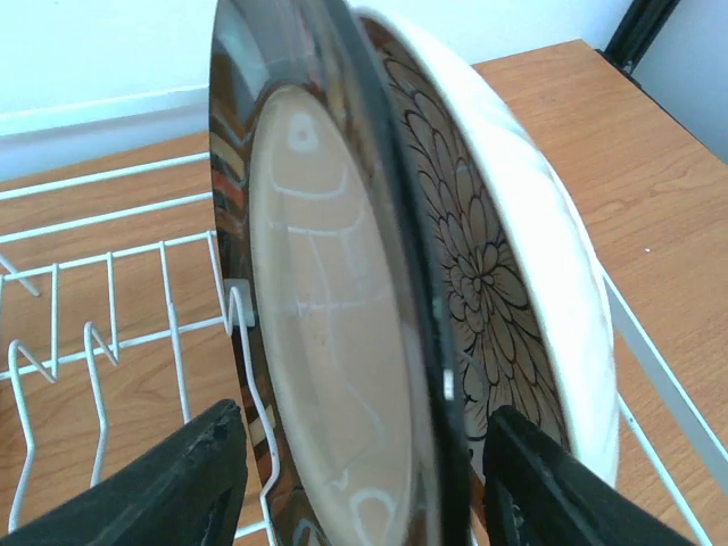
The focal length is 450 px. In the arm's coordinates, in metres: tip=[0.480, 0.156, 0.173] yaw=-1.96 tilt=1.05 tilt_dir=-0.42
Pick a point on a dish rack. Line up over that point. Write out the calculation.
Dish rack: at (233, 298)
Where the gripper would land: (370, 422)
Gap right in the image ~ -0.062 m
Gap up in the image ~ 0.082 m
Image right, in the arm's axes = (cos(yaw), sin(yaw)) = (cos(-1.96), sin(-1.96)) = (-0.379, -0.925)
Image up, in the arm's axes = (-sin(yaw), cos(yaw)) = (0.925, -0.379)
Move = gap right * image right + gap up * image up = -0.062 * (-0.379, -0.925) + 0.082 * (0.925, -0.379) = (0.099, 0.026) m
New position = tip + move = (0.480, 0.156) + (0.099, 0.026) = (0.579, 0.182) m
Distance to move = sqrt(0.099**2 + 0.026**2) = 0.102 m
Lined up to begin with (within 0.02 m)? 0.102 >= 0.02, so no
